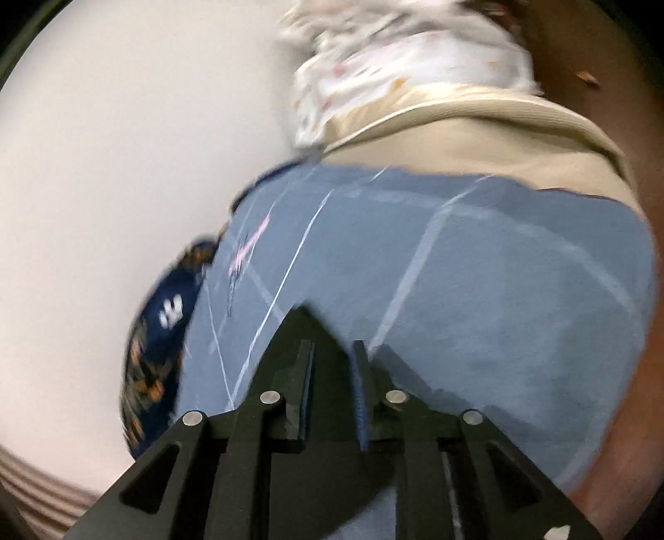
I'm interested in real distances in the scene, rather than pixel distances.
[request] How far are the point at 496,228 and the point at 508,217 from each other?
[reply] 8 mm.
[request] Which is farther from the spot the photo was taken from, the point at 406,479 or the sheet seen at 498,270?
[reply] The sheet seen at 498,270.
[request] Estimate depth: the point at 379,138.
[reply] 284 mm.
